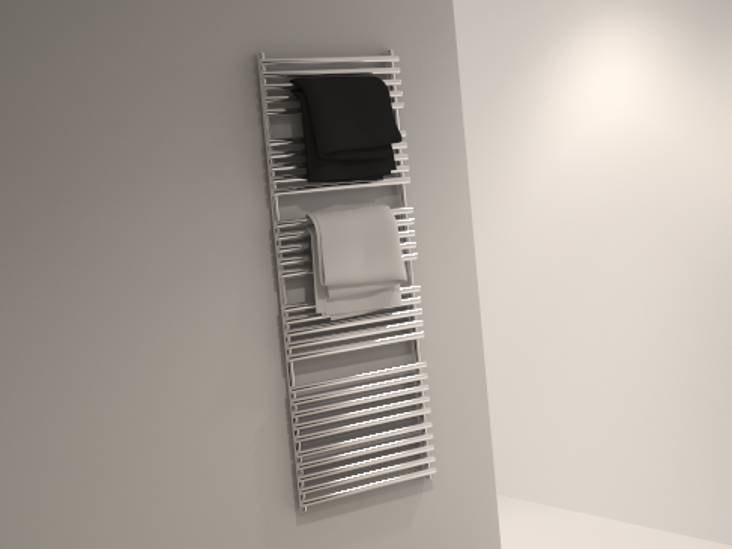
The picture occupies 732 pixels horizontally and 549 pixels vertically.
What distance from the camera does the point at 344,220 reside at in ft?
12.4

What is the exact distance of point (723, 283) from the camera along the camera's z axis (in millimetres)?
5011

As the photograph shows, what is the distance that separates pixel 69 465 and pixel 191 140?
2.97 feet

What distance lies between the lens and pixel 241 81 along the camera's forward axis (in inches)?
145

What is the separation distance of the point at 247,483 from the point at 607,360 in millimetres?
2314

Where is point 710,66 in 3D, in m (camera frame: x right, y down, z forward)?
(1.29, -0.78, 4.94)

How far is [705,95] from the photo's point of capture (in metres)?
4.97

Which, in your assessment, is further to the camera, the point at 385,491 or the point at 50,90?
the point at 385,491

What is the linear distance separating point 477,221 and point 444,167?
2.12 meters

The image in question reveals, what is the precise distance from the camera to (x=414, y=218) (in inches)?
158

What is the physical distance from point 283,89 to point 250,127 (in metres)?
0.14

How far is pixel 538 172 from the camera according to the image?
5.79m

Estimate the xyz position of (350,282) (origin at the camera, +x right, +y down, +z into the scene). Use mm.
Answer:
(-42, 20, 3762)

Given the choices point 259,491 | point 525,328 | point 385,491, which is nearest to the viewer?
point 259,491

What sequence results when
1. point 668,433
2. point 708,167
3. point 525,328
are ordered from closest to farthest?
point 708,167 < point 668,433 < point 525,328

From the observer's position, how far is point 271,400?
374 cm

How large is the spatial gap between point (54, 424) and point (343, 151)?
3.53 feet

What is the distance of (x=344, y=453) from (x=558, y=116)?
2.33 m

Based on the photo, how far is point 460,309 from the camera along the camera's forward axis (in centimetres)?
412

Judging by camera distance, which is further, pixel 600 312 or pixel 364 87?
pixel 600 312

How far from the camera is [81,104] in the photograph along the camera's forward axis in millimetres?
3417

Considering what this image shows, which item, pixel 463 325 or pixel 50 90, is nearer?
pixel 50 90

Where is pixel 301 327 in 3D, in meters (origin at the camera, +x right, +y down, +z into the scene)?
(-0.18, 0.15, 3.75)
